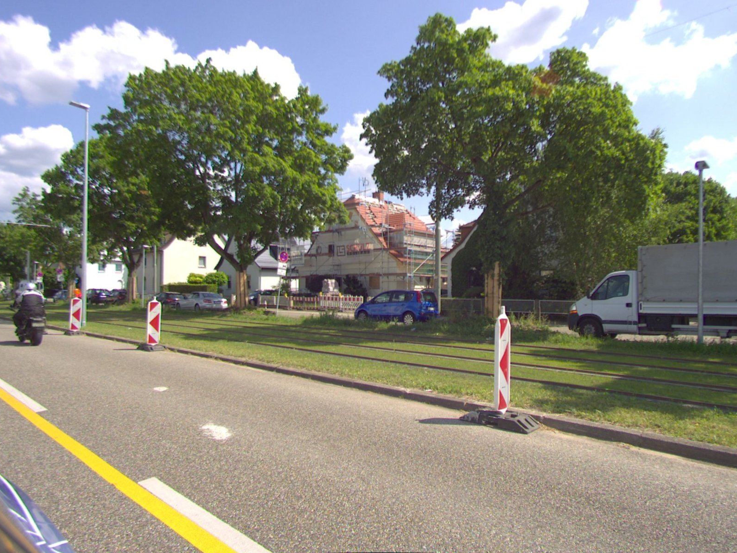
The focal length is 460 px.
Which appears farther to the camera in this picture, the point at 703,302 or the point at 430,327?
the point at 430,327

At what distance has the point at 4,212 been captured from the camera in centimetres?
4385

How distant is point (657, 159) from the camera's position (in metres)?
13.1

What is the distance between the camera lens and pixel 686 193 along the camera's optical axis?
3741cm

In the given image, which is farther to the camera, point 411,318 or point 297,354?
point 411,318

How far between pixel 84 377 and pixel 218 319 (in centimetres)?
1781

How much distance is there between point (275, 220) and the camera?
27665 mm

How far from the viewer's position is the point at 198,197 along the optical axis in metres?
25.1

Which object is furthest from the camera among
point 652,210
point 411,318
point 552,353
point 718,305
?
point 411,318

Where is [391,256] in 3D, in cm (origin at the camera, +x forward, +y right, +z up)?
(3760, 189, 158)

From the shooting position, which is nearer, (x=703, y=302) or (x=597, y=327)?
(x=703, y=302)

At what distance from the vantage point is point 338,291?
3745cm

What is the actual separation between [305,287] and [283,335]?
29280mm

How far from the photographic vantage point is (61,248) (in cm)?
5199

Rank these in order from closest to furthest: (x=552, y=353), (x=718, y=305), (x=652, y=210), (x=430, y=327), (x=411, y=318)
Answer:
1. (x=552, y=353)
2. (x=718, y=305)
3. (x=652, y=210)
4. (x=430, y=327)
5. (x=411, y=318)

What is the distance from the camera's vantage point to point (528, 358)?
10.2 meters

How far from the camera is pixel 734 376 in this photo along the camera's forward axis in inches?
312

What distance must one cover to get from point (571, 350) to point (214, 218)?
21.2 m

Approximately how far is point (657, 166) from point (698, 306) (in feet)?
13.3

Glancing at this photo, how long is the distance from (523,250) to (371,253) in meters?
15.3

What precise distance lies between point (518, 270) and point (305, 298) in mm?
21357

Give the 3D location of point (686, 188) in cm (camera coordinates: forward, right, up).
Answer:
(3705, 2632, 706)

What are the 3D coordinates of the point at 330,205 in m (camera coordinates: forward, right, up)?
(29.96, -2.45, 4.47)
